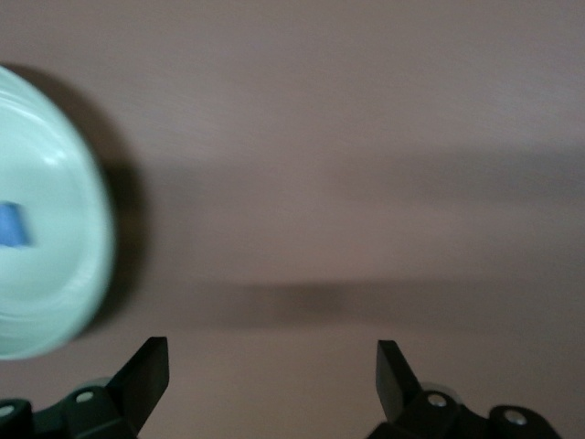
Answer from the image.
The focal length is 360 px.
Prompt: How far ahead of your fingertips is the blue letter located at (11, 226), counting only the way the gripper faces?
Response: roughly 80 millimetres

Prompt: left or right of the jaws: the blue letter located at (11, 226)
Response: left

